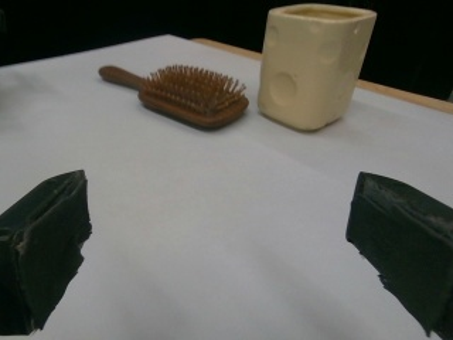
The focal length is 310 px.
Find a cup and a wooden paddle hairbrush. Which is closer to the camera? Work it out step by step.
Cup: at (317, 36), depth ~ 26.6 cm
Wooden paddle hairbrush: at (187, 92), depth ~ 33.9 cm
Compare the depths: 26.6 < 33.9
Closer to the camera: cup
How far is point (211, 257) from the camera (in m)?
0.197
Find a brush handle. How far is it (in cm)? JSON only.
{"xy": [112, 74], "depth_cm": 43.8}
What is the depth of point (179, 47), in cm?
60.5
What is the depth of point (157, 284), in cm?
18.2
